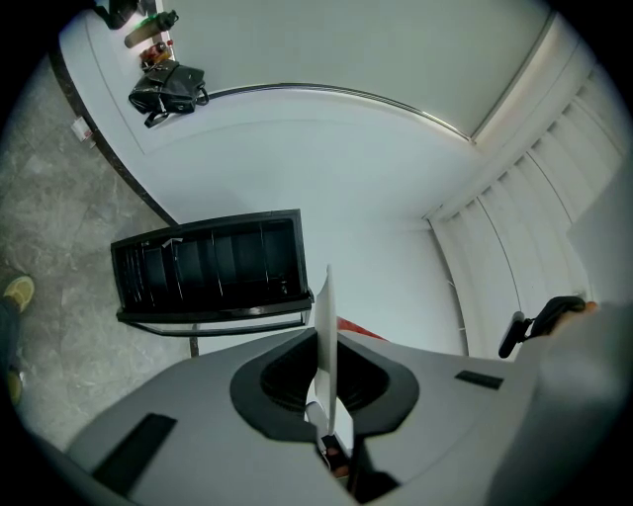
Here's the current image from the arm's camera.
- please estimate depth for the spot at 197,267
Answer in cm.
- roughly 72.9 centimetres
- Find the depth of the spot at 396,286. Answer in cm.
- roughly 132.4 centimetres
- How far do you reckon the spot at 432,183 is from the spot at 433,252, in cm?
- roughly 85.6 centimetres
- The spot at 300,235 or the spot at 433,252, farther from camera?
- the spot at 433,252
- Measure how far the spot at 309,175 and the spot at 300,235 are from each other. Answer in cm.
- roughly 49.2 centimetres
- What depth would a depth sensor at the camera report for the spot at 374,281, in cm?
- roughly 131.5 centimetres
